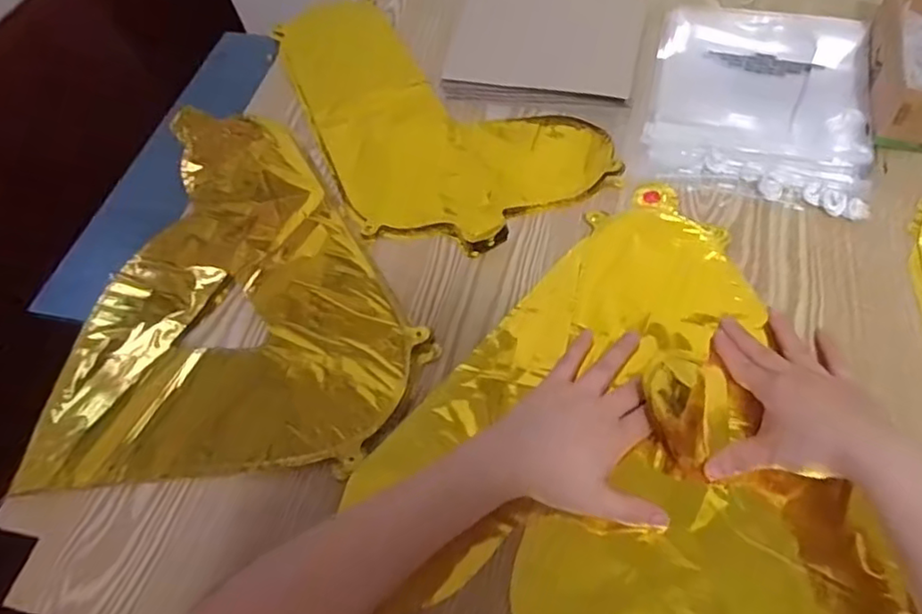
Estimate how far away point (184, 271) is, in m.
0.538
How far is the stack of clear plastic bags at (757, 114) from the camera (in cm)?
62.9
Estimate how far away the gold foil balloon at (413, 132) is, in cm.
64.6
